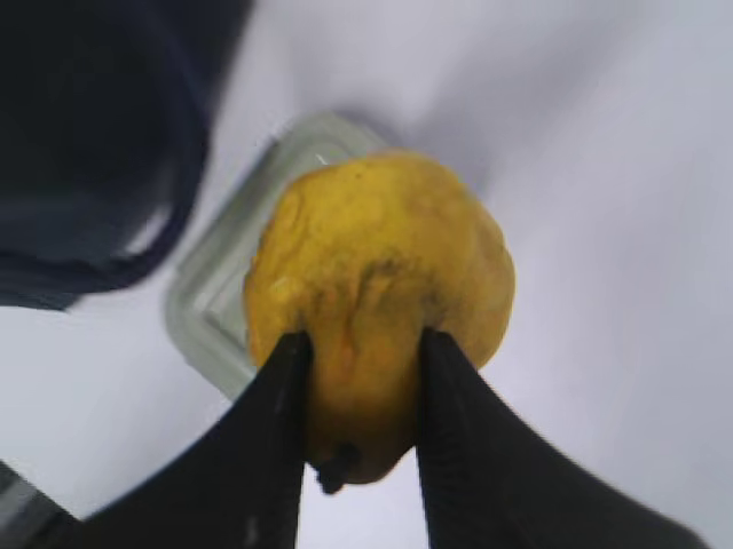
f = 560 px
Between the sage-green lid @ x=211, y=309 and the pear @ x=385, y=263, the one more in the foreground is the pear.
The picture puts pixel x=206, y=249 at a depth of 27.2 cm.
As far as I can tell, pixel x=218, y=118 is 32.5 cm from the camera.
The direct distance between pixel x=206, y=249 and the pear @ x=385, y=263 works out to 17.3 cm.
From where the picture was taken, pixel x=664, y=189 is about 30.4 cm away.
The distance between the camera and pixel x=683, y=58 comes out to 29.9 cm.
